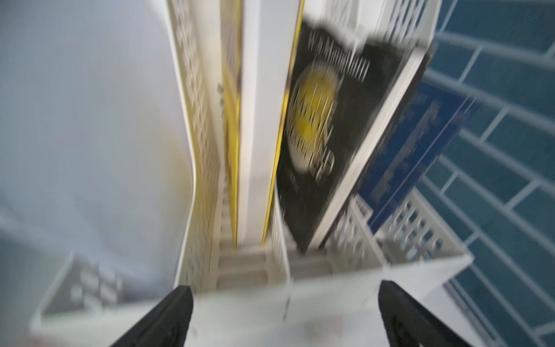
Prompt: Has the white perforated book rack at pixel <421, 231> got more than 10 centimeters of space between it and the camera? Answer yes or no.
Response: Yes.

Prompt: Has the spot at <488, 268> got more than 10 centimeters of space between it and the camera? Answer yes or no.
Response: Yes.

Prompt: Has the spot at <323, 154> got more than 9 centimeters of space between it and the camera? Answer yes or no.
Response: Yes.

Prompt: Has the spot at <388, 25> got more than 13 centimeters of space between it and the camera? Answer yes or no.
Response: Yes.

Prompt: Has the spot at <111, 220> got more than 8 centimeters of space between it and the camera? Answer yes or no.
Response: Yes.

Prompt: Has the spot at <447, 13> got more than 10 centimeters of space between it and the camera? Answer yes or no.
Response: Yes.

